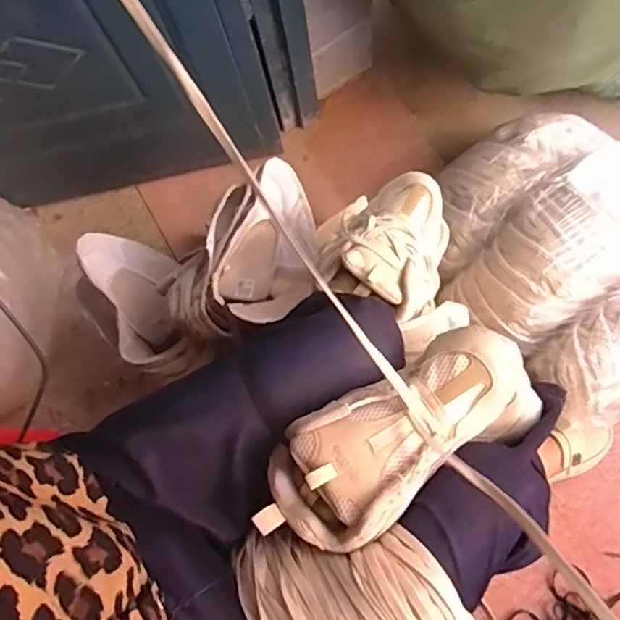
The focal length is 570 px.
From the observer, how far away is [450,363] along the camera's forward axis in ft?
1.504

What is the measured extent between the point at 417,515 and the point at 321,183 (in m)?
0.685

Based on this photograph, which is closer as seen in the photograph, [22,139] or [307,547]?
[307,547]

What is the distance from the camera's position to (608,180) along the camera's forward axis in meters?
0.827

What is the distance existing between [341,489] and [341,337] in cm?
12.1

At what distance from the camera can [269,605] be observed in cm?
43.3

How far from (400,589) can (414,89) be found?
2.860 ft

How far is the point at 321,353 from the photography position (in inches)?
18.54

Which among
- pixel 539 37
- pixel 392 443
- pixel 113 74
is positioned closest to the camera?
pixel 392 443

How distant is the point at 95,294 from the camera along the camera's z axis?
814 mm

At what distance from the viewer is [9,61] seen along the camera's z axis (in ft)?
2.262

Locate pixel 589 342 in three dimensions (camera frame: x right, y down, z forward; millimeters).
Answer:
(378, 45, 771)

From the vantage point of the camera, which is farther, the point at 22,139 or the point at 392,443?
the point at 22,139

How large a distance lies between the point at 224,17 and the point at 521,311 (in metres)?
0.543

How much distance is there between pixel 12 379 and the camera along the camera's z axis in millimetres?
842

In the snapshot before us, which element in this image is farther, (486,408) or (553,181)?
(553,181)

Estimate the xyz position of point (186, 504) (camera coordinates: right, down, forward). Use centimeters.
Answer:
(-10.2, 16.1, 47.2)

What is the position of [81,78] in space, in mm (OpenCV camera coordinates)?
(-295, -299, 737)

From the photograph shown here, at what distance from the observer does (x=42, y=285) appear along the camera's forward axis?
92.7 cm

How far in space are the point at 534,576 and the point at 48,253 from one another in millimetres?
912

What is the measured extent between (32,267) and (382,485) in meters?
0.730

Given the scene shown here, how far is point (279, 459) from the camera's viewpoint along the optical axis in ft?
1.526

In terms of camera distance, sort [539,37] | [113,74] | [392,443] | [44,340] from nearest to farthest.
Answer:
[392,443]
[539,37]
[113,74]
[44,340]
